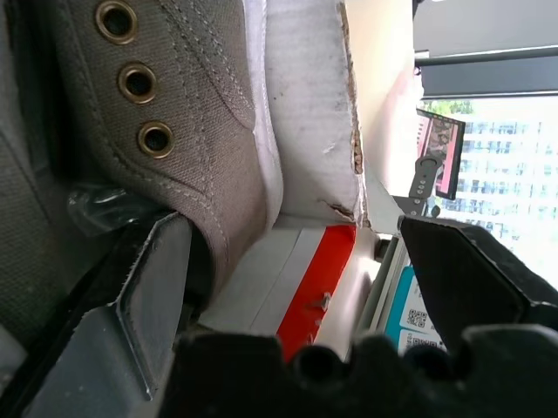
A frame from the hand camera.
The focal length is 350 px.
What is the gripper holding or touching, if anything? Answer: One dark gripper finger is right up against a brownish-grey canvas shoe, but it isn't clear whether the shoe is gripped.
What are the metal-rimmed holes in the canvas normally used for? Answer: They are eyelets, normally used for threading laces through.
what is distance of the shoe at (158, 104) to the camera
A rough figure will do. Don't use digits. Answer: Seventy-seven millimetres
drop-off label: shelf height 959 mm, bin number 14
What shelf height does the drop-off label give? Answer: 959 mm
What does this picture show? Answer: A close-up wrist-camera view of a brownish-grey canvas shoe with metal eyelets beside a worn white cardboard edge, with dark gripper parts in front and a bright window in the background.
